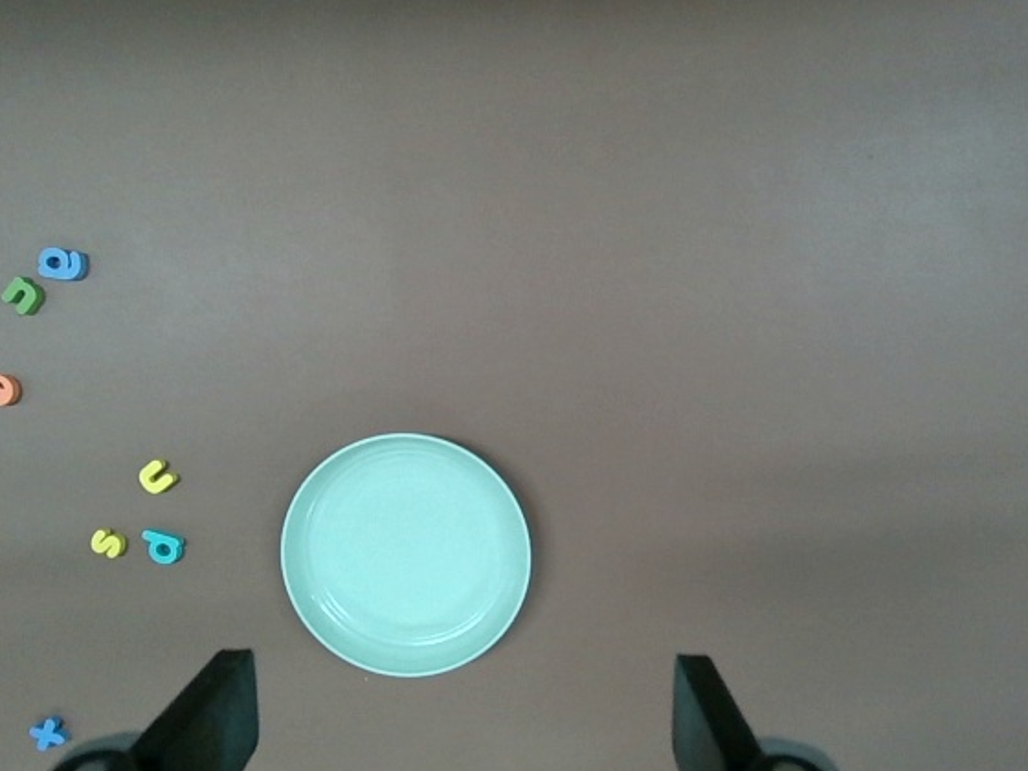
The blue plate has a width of 19.8 cm.
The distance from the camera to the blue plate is 57.9 cm.
